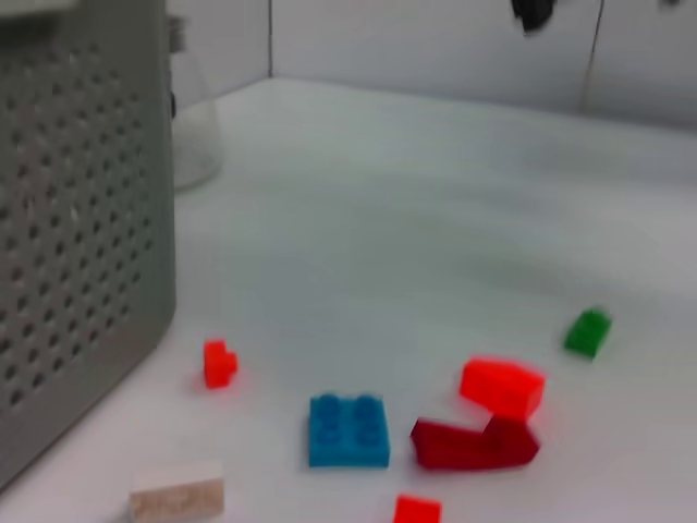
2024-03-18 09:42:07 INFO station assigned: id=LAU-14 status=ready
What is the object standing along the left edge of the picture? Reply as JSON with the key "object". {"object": "grey container or panel with rows of small holes"}
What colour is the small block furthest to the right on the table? Green
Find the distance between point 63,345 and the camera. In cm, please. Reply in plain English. 24.2 centimeters from the camera.
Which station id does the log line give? LAU-14
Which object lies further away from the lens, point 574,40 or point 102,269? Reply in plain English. Point 574,40 is the more distant one.
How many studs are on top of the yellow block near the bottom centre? That block is blue, with four studs.
